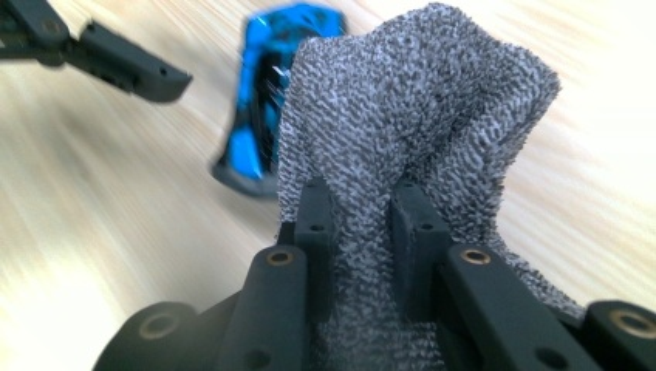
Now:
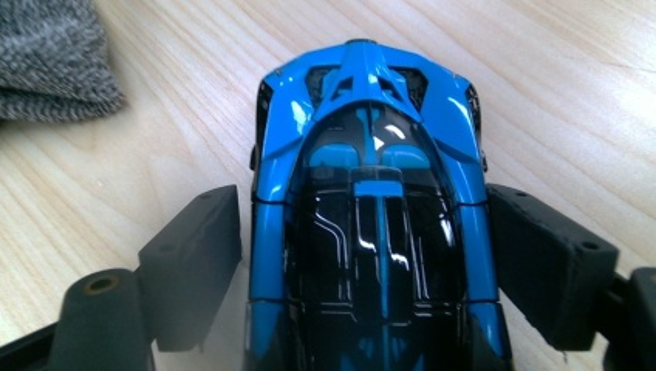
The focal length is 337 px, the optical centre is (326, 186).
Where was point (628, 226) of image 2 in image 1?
hidden
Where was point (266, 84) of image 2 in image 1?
[250, 22]
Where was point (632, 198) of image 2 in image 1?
hidden
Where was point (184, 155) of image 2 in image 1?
[213, 67]
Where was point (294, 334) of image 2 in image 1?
[254, 107]
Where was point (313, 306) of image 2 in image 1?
[261, 95]
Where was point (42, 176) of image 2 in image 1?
hidden
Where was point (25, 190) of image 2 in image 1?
hidden
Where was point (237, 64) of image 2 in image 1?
[241, 25]
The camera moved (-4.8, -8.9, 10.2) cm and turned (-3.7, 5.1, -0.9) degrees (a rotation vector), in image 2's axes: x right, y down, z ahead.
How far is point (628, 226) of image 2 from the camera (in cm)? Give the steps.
Same point in image 1: hidden, so can't triangulate
Depth by eye ~ 11.2 cm
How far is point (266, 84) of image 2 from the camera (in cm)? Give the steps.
Same point in image 1: (250, 22)
Lens distortion: small
Without the rotation = (250, 22) rotated by (3.7, -5.1, 0.9) degrees = (217, -12)
Parallax in y = -12 - 84 = -96 px
Pixels from centre = -12 - 186 = -198 px
Depth = (focal length * move down - pixels from centre * move ahead) / parallax = (337 * (-8.9) - (-198) * 10.2) / (-96) = (-2999.3 - (-2019.6)) / (-96) = -979.7 / (-96) = 10.2 cm
